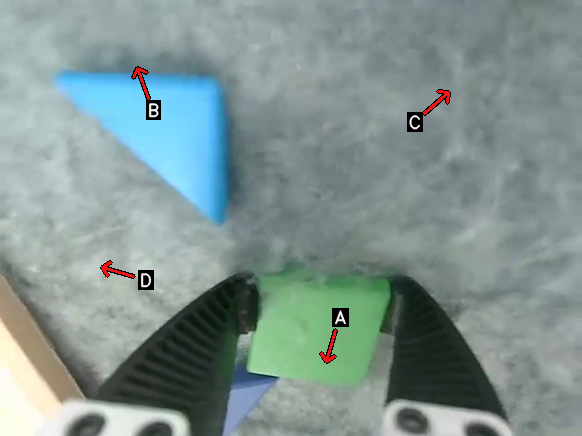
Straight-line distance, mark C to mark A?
about 8.2 centimetres
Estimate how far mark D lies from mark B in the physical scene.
about 6.2 centimetres
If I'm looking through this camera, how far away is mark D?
about 12.6 centimetres
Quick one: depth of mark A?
about 12.4 centimetres
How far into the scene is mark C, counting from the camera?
about 9.3 centimetres
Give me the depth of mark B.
about 9.7 centimetres
